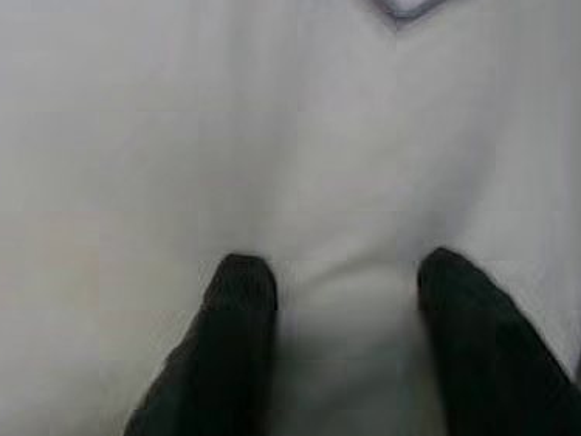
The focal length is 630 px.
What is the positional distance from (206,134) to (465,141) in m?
0.045

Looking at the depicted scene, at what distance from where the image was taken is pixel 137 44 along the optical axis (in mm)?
99

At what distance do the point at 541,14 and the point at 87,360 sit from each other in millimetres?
102

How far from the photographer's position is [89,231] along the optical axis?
9.9 centimetres

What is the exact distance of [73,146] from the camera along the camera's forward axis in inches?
3.88

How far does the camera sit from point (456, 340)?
0.272 ft

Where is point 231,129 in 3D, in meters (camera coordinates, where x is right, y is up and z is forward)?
(-0.010, 0.014, 0.103)

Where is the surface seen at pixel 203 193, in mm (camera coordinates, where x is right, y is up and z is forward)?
(-14, 4, 103)

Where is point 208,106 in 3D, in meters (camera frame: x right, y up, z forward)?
(-0.013, 0.018, 0.101)

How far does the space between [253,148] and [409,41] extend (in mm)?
34

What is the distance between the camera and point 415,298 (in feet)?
0.338

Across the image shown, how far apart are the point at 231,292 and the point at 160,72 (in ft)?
0.120

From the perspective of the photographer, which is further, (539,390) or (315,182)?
(315,182)

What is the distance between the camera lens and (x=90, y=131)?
0.324 feet

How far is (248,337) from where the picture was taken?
0.276ft

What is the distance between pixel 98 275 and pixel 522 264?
0.073 metres

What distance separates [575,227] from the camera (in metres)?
0.120

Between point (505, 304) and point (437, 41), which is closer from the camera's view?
point (505, 304)

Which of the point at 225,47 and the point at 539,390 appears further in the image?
the point at 225,47

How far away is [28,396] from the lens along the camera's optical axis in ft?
0.315

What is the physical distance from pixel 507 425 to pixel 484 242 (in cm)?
4.8
